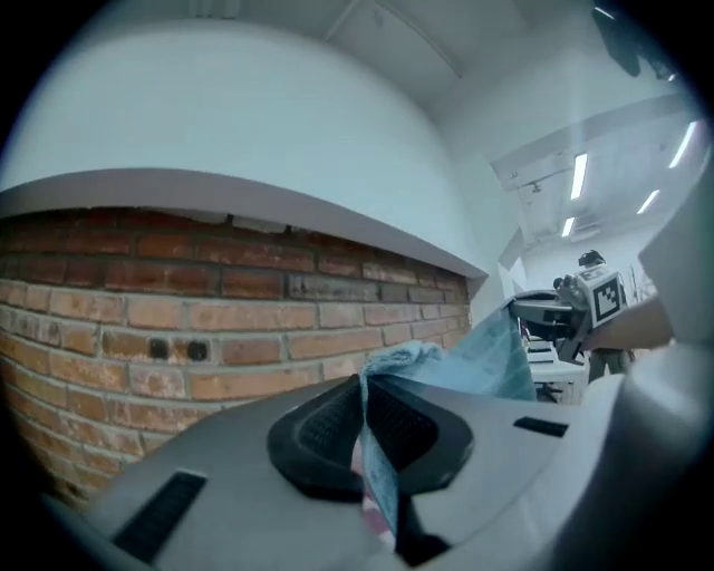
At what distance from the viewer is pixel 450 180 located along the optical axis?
28.25 inches

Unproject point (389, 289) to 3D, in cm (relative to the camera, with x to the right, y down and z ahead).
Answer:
(8.7, 0.2, 48.7)

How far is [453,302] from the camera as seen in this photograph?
0.717m

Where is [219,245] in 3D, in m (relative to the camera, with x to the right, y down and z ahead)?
(-0.263, -0.080, 0.255)

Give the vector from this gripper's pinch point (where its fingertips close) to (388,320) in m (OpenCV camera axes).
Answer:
(0.072, 0.036, 0.350)

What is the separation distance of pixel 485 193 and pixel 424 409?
111.9 cm

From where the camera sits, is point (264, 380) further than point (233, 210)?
Yes

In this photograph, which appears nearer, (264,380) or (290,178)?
(290,178)

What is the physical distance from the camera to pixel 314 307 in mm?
345

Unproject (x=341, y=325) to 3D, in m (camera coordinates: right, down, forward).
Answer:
(-0.041, 0.083, 0.375)

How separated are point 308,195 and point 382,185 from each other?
19.1cm

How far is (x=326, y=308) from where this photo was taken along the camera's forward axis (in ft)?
1.184

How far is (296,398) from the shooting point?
7.4cm

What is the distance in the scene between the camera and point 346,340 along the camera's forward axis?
1.223ft

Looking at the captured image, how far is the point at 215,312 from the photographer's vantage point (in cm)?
23.6

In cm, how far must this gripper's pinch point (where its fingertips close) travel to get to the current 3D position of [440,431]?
6.7

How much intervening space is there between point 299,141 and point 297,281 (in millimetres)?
272

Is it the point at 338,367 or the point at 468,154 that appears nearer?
the point at 338,367

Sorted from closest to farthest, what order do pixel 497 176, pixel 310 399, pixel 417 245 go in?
pixel 310 399 → pixel 417 245 → pixel 497 176

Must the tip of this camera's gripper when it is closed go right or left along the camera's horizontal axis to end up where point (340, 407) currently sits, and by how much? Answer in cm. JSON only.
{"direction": "left", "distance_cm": 1.9}

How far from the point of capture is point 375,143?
1.235 ft

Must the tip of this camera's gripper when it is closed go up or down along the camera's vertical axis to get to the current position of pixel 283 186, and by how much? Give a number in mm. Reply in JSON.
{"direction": "up", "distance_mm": 201}

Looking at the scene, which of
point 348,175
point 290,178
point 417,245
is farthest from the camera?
point 417,245

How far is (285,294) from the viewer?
0.315 meters

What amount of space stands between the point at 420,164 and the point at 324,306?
607 millimetres

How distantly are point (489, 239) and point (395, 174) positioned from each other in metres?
0.685

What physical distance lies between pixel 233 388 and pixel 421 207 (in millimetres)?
593
